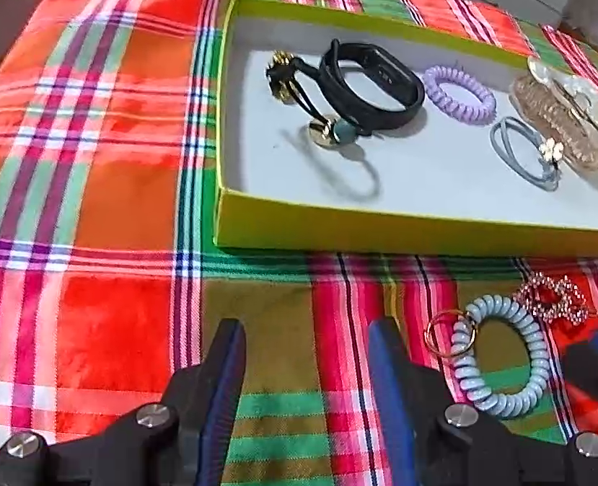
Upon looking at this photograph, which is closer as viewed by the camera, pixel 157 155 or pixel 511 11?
pixel 157 155

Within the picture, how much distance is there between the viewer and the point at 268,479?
0.433ft

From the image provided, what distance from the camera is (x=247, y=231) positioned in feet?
0.54

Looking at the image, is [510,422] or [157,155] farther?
[157,155]

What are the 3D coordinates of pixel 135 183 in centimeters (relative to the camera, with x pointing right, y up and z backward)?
(-7.0, 2.5, -17.9)

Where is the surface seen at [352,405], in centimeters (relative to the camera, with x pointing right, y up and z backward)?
(1.9, -5.9, -15.2)

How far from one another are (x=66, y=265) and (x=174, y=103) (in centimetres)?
10.1

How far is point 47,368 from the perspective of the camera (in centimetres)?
13.0

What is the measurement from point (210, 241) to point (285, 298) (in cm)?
3.7

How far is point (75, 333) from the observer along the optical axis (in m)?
0.14

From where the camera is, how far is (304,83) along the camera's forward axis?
0.24 metres

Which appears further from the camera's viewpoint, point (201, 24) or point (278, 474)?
point (201, 24)

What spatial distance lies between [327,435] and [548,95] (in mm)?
248

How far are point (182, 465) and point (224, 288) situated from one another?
3.73 inches

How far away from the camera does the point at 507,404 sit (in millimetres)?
158

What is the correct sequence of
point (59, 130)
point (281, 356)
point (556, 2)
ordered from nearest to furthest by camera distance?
point (281, 356) < point (59, 130) < point (556, 2)

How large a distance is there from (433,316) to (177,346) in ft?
0.34

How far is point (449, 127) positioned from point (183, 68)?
0.16 metres

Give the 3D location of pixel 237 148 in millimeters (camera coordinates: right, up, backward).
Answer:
(-28, 43, -201)

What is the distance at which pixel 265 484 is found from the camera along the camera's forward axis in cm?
13.1

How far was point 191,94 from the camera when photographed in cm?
21.6

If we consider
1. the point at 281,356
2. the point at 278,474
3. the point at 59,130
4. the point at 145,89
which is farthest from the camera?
the point at 145,89

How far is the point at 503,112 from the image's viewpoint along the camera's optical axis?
0.27 metres
